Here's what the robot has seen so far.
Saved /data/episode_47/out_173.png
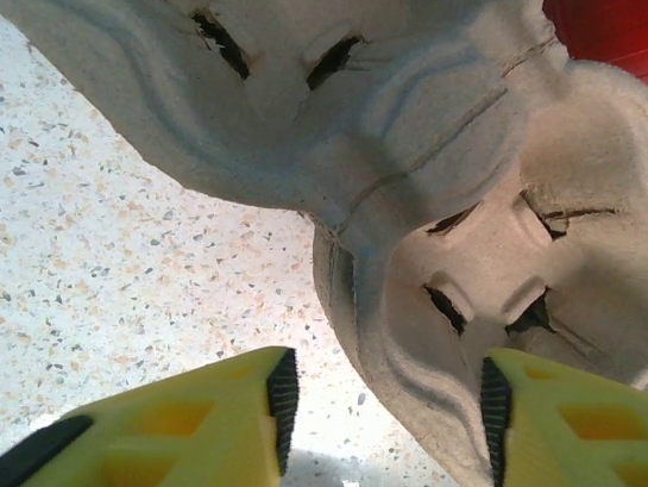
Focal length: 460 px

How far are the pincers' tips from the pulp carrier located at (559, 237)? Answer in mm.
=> 91 millimeters
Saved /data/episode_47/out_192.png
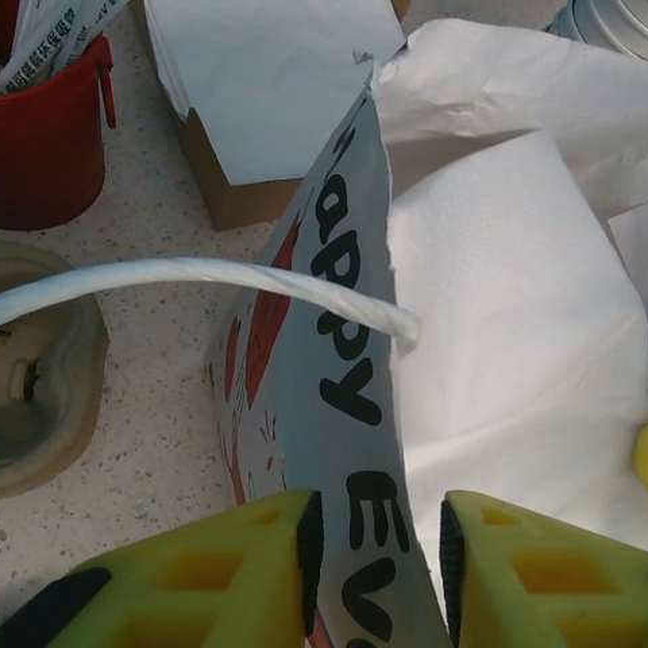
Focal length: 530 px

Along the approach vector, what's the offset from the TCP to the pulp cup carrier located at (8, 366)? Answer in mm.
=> 141 millimeters
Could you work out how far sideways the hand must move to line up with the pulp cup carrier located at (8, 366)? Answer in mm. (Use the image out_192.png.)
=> left by 177 millimeters
